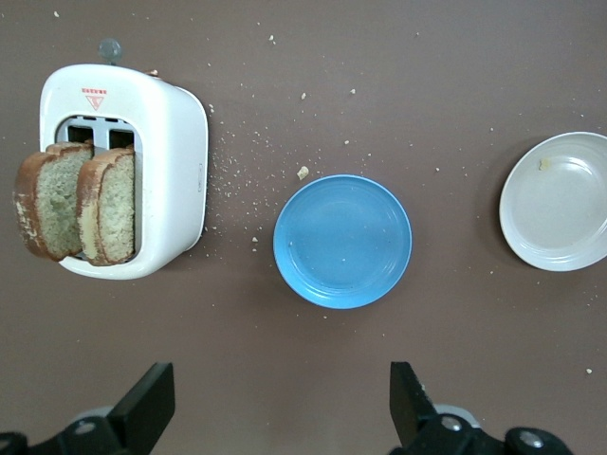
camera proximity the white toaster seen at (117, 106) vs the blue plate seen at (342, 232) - The white toaster
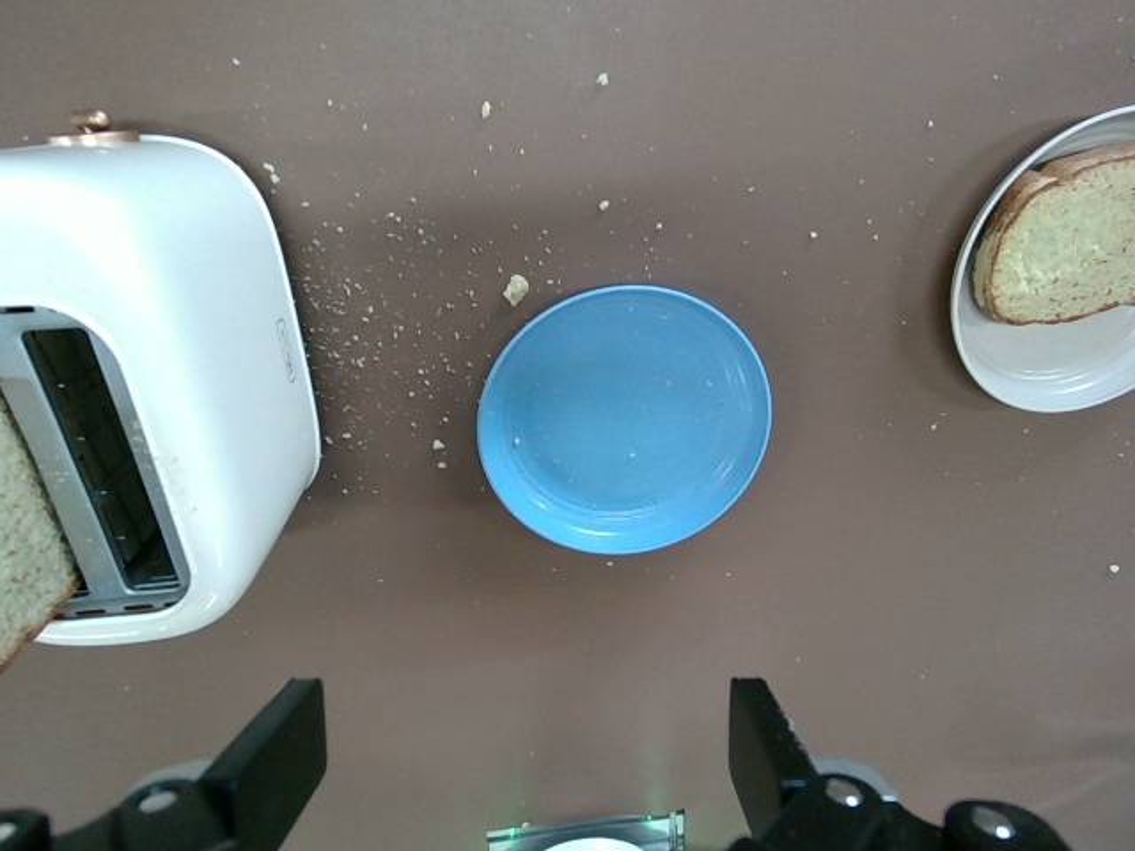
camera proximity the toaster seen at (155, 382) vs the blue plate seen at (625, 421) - The toaster
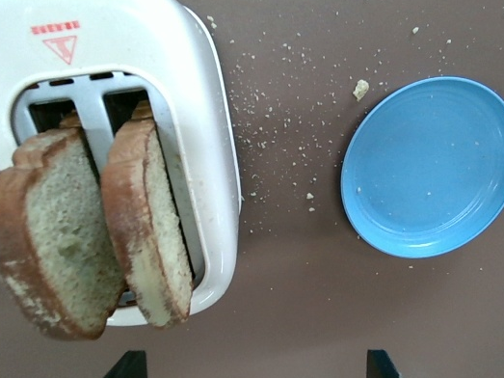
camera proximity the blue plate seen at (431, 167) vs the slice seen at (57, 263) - The slice
